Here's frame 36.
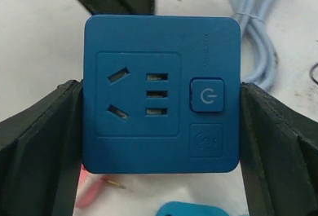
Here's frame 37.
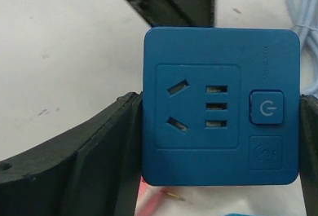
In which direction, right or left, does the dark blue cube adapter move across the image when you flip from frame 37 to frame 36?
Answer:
left
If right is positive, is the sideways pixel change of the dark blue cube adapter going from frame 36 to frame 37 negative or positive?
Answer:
positive
